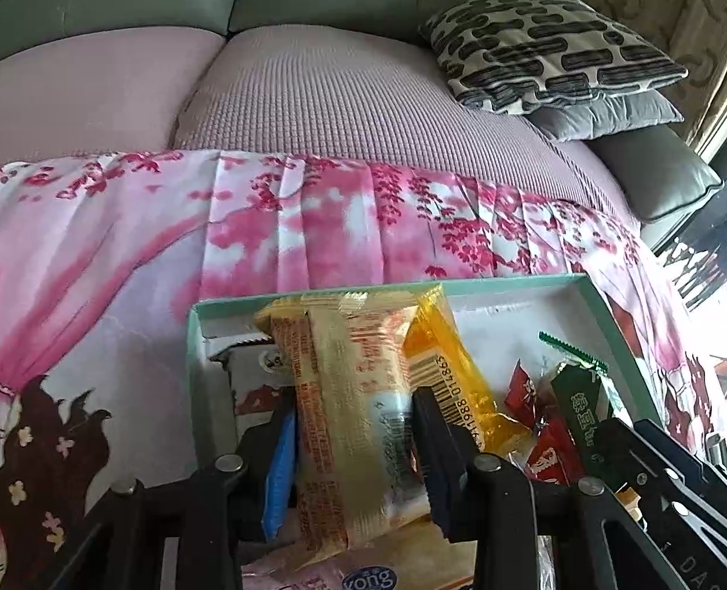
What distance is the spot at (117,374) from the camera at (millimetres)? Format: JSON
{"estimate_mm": 147}
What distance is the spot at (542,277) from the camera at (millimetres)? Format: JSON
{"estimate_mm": 235}
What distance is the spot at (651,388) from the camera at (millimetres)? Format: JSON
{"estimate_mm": 247}
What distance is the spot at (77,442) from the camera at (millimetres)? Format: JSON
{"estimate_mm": 120}
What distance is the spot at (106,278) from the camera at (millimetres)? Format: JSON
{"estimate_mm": 172}
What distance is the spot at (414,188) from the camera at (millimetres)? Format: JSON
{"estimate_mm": 300}
